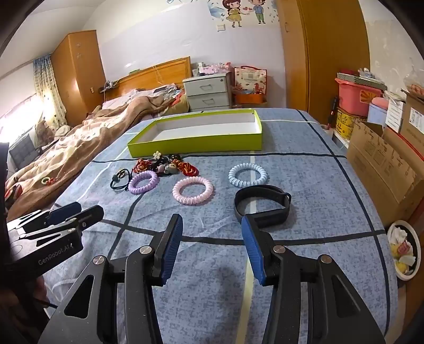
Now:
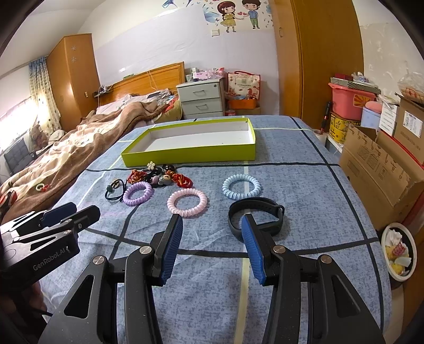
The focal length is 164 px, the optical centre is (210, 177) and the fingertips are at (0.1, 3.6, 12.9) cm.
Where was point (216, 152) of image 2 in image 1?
[222, 142]
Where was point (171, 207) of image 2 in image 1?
[176, 195]
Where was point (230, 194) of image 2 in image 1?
[237, 182]
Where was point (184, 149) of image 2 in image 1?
[190, 138]
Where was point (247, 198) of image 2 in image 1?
[253, 185]
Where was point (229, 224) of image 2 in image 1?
[235, 211]
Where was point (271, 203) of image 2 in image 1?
[277, 190]
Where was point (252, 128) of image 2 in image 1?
[258, 119]
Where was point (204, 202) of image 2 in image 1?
[209, 190]
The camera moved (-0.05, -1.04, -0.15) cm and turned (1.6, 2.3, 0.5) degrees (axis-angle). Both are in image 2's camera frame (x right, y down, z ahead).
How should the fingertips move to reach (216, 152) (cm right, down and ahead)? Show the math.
Match in image 1: (222, 142)
Lens distortion: small
Without the rotation = (222, 142) rotated by (-1.6, -2.3, -0.5) degrees = (215, 147)
Disparity in y = 147 - 152 = -5 px, too small to triangulate
Estimated depth ≈ 28.2 cm
Right of the camera ≈ 0.9 cm
Down from the camera ≈ -4.4 cm
From the fingertips = (right, down, depth) - fingertips = (0.9, -4.4, 28.2) - (0.1, 3.6, 12.9) = (0.8, -8.0, 15.3) cm
Is that point where the fingertips would close? no
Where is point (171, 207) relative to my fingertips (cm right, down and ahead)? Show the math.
Match in image 1: (176, 195)
Lens distortion: small
Without the rotation = (176, 195) rotated by (-1.6, -2.3, -0.5) degrees = (169, 200)
Disparity in y = 200 - 207 = -7 px, too small to triangulate
Estimated depth ≈ 20.9 cm
Right of the camera ≈ -5.2 cm
Down from the camera ≈ 3.9 cm
From the fingertips = (right, down, depth) - fingertips = (-5.2, 3.9, 20.9) - (0.1, 3.6, 12.9) = (-5.3, 0.3, 8.0) cm
Is that point where the fingertips would close? no
